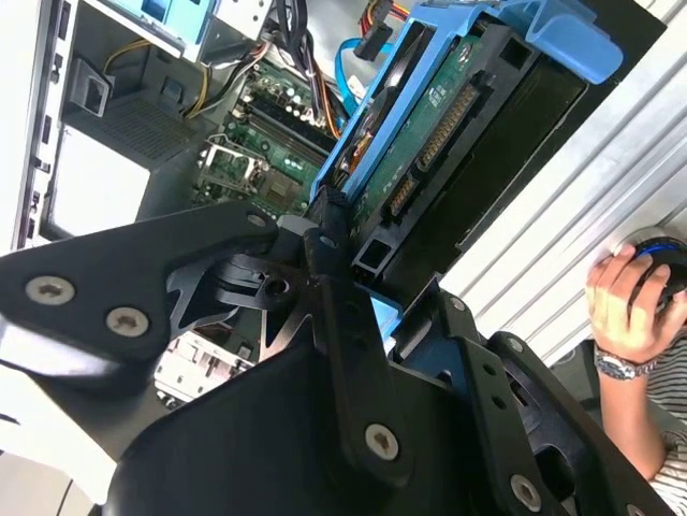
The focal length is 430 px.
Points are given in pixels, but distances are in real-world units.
- point-to-point distance the spot at pixel <406, 95>–the spot at pixel <104, 326>: 10.7 centimeters
- estimated depth of the spot at pixel <406, 95>: 13.2 centimeters
- depth at the spot at pixel <104, 326>: 6.4 centimeters
